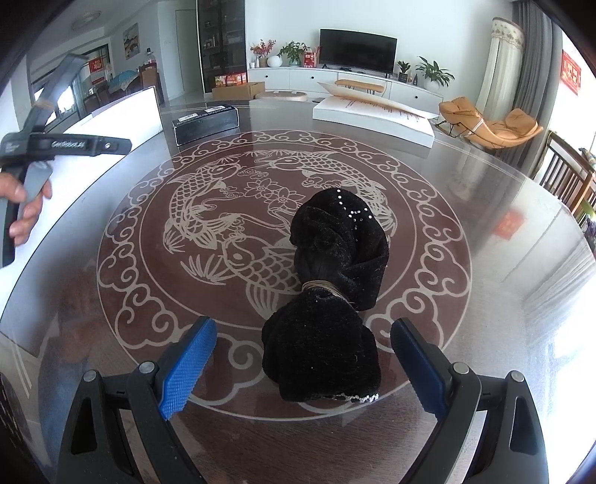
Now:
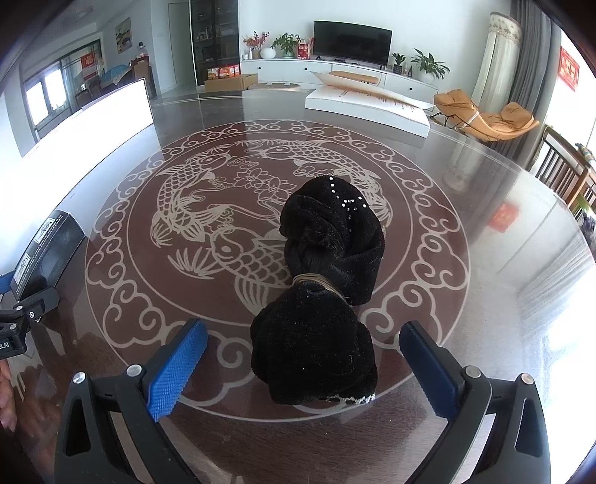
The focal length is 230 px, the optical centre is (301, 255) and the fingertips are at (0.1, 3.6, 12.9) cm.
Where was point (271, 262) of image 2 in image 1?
[281, 270]
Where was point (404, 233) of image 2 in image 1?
[408, 243]
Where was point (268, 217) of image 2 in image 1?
[278, 227]
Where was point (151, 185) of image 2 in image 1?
[163, 193]
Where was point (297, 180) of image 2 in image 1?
[305, 191]
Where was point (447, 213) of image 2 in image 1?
[451, 223]
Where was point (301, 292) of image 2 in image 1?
[310, 297]
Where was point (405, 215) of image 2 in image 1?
[409, 225]
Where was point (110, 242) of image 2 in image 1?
[123, 247]
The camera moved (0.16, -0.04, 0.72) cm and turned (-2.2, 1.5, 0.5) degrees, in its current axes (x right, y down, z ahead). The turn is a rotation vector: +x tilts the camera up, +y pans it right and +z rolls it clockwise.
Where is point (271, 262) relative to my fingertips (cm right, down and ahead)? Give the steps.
Match in image 1: (281, 270)
Lens distortion: small
With the camera's turn undone = (281, 270) rotated by (2.2, -1.5, -0.5) degrees = (275, 261)
Shift in x = 275 - 271 = 4 px, too small to triangulate
Depth by eye ≈ 14.3 cm
Right of the camera = (x - centre x) · depth / focal length = (271 - 301) · 14.3 / 230 = -1.9 cm
Down from the camera = (y - centre y) · depth / focal length = (262 - 255) · 14.3 / 230 = 0.4 cm
Offset = (right, down, depth) - fingertips = (-1.9, 0.4, 14.3) - (0.1, 3.6, 12.9) = (-2.0, -3.2, 1.4) cm
Between the fingers? no
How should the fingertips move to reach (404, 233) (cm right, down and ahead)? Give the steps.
Match in image 1: (408, 243)
Lens distortion: small
With the camera's turn undone = (408, 243) rotated by (2.2, -1.5, -0.5) degrees = (401, 233)
Shift in x = 401 - 404 = -3 px, too small to triangulate
Depth by eye ≈ 16.2 cm
Right of the camera ≈ 7.8 cm
Down from the camera ≈ -1.7 cm
Offset = (right, down, depth) - fingertips = (7.8, -1.7, 16.2) - (0.1, 3.6, 12.9) = (7.7, -5.3, 3.3) cm
Between the fingers? no
